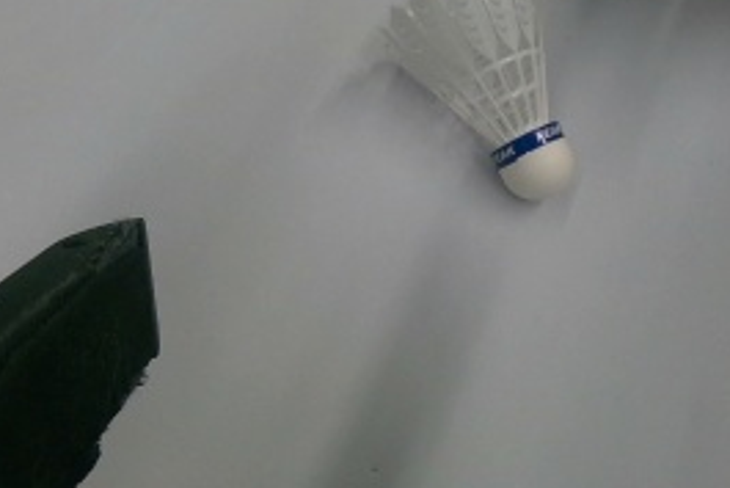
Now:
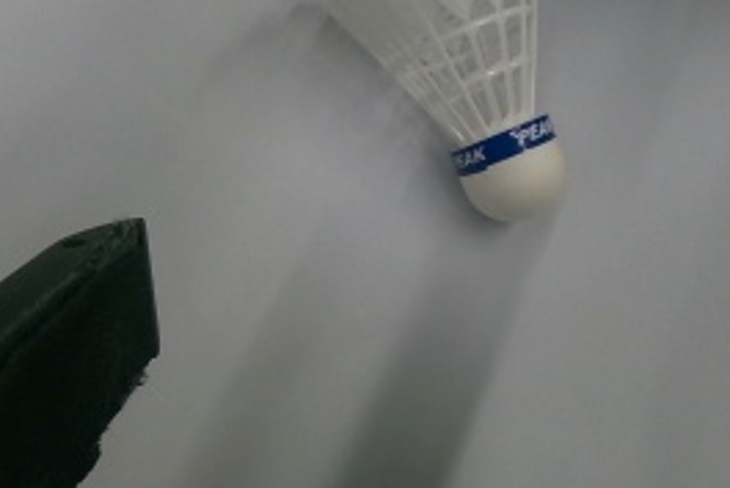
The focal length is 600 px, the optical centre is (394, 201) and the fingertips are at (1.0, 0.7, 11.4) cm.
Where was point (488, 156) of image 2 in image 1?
[517, 151]
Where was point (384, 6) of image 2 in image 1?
[439, 56]
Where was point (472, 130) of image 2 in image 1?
[504, 135]
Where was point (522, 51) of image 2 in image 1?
[534, 78]
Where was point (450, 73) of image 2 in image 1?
[486, 97]
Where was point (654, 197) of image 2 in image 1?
[647, 183]
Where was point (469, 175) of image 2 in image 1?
[504, 167]
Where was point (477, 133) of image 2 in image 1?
[508, 137]
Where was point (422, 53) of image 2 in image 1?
[466, 85]
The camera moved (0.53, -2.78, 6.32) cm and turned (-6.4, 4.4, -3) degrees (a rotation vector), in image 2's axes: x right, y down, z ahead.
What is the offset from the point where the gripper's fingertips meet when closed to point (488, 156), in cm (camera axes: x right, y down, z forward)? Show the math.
In image 1: (517, 151)
Lens distortion: small
Without the rotation = (517, 151) rotated by (6.4, -4.4, 3) degrees = (475, 89)
Disparity in y = 89 - 156 = -67 px
Pixels from centre = 89 - 201 = -112 px
Depth = (focal length * move down - pixels from centre * move ahead) / disparity = (600 * (-2.78) - (-112) * 6.32) / (-67) = (-1668 - (-707.84)) / (-67) = -960.16 / (-67) = 14.3 cm
Right of the camera = (x - centre x) * depth / focal length = (488 - 394) * 14.3 / 600 = 2.2 cm
Down from the camera = (y - centre y) * depth / focal length = (156 - 201) * 14.3 / 600 = -1.1 cm
Offset = (right, down, depth) - fingertips = (2.2, -1.1, 14.3) - (1.0, 0.7, 11.4) = (1.2, -1.8, 2.9) cm
If I closed now, would that point be between the fingertips? no
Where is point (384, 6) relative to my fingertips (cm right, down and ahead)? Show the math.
In image 1: (439, 56)
Lens distortion: small
Without the rotation = (439, 56) rotated by (6.4, -4.4, 3) degrees = (403, -15)
Disparity in y = -15 - 6 = -21 px
Pixels from centre = -15 - 201 = -216 px
Depth = (focal length * move down - pixels from centre * move ahead) / disparity = (600 * (-2.78) - (-216) * 6.32) / (-21) = (-1668 - (-1365.12)) / (-21) = -302.88 / (-21) = 14.4 cm
Right of the camera = (x - centre x) * depth / focal length = (384 - 394) * 14.4 / 600 = -0.2 cm
Down from the camera = (y - centre y) * depth / focal length = (6 - 201) * 14.4 / 600 = -4.7 cm
Offset = (right, down, depth) - fingertips = (-0.2, -4.7, 14.4) - (1.0, 0.7, 11.4) = (-1.2, -5.4, 3.0) cm
If I closed now, would that point be between the fingertips? no
